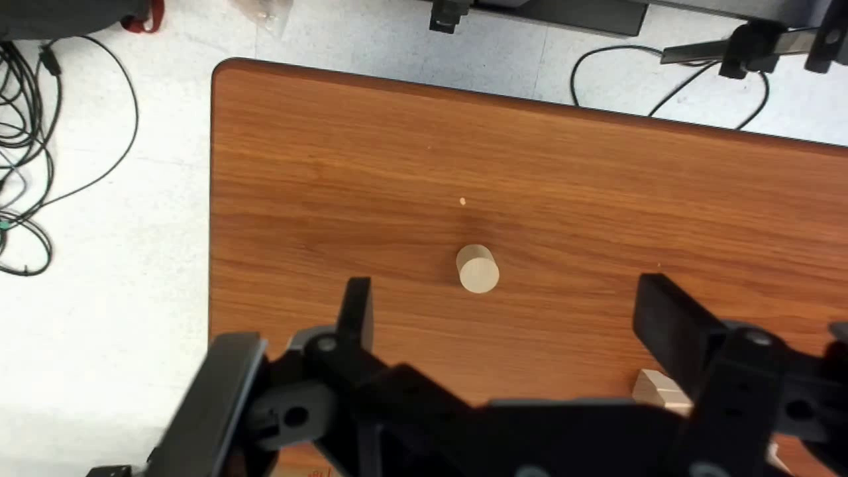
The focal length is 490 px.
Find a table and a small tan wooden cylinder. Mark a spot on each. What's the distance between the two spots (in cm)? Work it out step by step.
Table: pixel (371, 165), depth ≈ 37.4 cm
Small tan wooden cylinder: pixel (479, 272), depth ≈ 35.9 cm
Gap across the image ≈ 11.5 cm
Depth gap = 37.4 - 35.9 = 1.5 cm
Straight-line distance = √(gap across the image² + depth gap²) = √(11.5² + 1.5²) = 11.6 cm
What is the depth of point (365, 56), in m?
1.113
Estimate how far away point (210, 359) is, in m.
0.105
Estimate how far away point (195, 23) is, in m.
1.087
